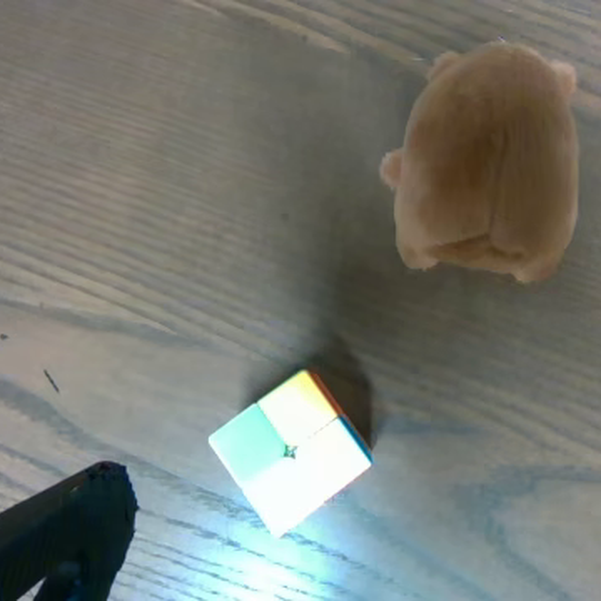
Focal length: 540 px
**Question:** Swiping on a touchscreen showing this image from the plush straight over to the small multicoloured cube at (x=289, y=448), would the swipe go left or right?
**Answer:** left

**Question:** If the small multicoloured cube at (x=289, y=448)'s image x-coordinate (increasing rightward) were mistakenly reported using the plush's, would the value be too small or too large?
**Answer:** too large

